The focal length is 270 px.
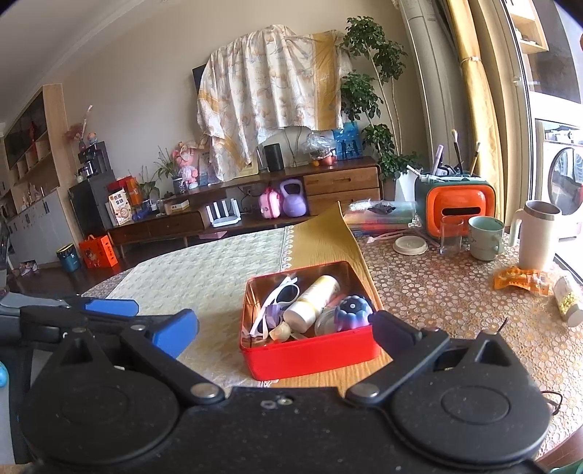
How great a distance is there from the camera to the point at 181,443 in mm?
39

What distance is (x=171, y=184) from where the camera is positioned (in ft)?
7.686

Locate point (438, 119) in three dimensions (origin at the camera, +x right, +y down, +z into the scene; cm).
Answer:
(98.0, -83.5, 139.9)

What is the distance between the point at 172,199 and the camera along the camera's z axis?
2103 mm

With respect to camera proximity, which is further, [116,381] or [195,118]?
[195,118]

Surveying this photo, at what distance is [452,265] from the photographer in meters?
0.486

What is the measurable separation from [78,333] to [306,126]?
194.2 centimetres

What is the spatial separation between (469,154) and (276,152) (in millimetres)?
1400

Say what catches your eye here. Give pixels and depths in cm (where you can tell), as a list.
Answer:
- red tin box [310,356]: 32.0 cm
- green mug [486,237]: 43.6 cm
- orange wrapper [521,279]
- orange-green organizer [456,206]: 52.0 cm
- white jug [536,237]
- purple-blue ridged ball [352,314]: 31.5 cm

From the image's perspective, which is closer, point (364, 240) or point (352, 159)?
point (364, 240)

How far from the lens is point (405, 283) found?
1.562ft

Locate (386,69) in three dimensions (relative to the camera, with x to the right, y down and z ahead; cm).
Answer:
(67.3, -120.4, 143.5)

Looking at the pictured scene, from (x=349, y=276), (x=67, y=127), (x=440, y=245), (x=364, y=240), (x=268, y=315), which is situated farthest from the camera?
(x=67, y=127)

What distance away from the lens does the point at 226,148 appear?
2022 millimetres

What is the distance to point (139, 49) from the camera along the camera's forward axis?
1.772 m

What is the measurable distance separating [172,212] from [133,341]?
2.280 metres

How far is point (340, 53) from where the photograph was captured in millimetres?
1556

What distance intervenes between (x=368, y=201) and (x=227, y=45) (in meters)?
1.869
